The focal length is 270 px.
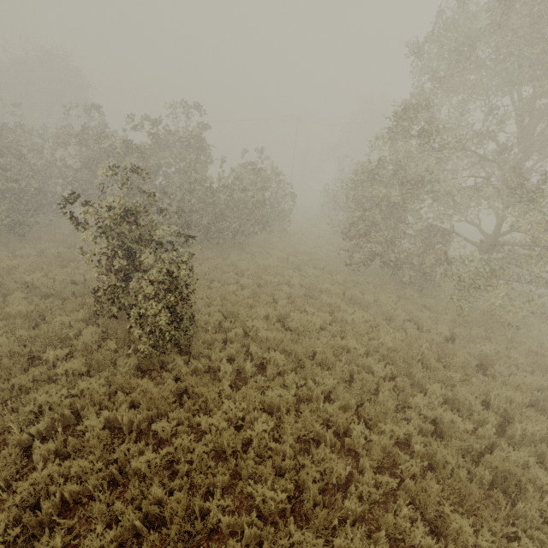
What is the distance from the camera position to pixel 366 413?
19.5 ft

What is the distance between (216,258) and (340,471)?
37.9 feet

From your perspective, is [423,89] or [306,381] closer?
[306,381]

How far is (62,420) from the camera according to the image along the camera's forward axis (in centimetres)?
524

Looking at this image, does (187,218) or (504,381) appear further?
(187,218)

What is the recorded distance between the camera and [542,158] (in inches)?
403

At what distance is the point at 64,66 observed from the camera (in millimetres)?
28391

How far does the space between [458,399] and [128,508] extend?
22.7 ft

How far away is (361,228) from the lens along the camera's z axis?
12.5 m

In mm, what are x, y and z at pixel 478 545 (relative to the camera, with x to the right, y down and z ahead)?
(3034, 4039, 4070)

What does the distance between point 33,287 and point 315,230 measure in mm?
18071

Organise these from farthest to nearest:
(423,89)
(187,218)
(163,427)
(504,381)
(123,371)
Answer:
(187,218)
(423,89)
(504,381)
(123,371)
(163,427)

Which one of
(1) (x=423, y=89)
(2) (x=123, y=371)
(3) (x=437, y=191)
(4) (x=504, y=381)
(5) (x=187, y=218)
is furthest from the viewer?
(5) (x=187, y=218)

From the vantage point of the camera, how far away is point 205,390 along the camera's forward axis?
569 cm

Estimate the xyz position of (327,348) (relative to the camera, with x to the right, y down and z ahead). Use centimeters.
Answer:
(151, 212, 774)

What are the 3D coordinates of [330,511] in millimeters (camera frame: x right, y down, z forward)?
(883, 3686, 4250)

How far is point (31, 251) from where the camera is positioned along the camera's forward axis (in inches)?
486

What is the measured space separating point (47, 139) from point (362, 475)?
22886 mm

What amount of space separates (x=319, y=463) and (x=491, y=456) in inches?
125

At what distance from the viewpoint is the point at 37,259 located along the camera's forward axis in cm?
1194

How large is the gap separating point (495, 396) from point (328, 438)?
4.63 meters

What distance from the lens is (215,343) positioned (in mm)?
7840

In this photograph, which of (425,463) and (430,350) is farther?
(430,350)
